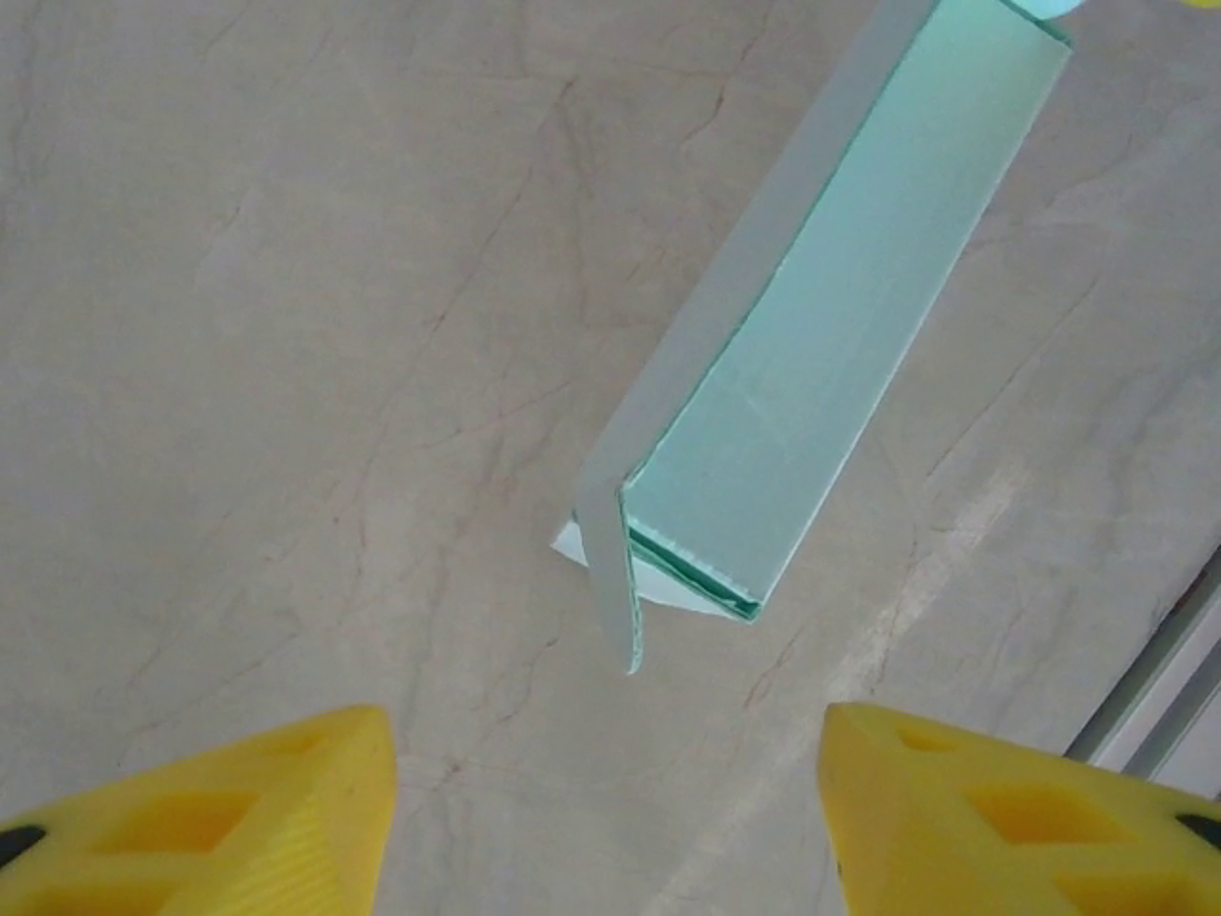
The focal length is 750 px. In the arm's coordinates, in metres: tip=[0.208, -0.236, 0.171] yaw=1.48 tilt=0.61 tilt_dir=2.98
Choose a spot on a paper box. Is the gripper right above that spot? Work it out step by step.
Paper box: pixel (821, 363)
Going straight down, the gripper lands at: (577, 638)
Offset right in the picture ≈ 0.047 m
Offset up in the picture ≈ 0.062 m
Picture right, in the arm's axes = (cos(yaw), sin(yaw)) = (cos(1.48), sin(1.48)) = (0.091, 0.996)
Picture up, in the arm's axes = (-sin(yaw), cos(yaw)) = (-0.996, 0.091)
Move = offset right × picture right + offset up × picture up = 0.047 × (0.091, 0.996) + 0.062 × (-0.996, 0.091) = (-0.057, 0.052) m
Target = tip + move = (0.208, -0.236) + (-0.057, 0.052) = (0.151, -0.184) m
Distance to move = √((-0.057)² + 0.052²) = 0.077 m
Lined up (within 0.02 m)? 0.077 ≥ 0.02, so no
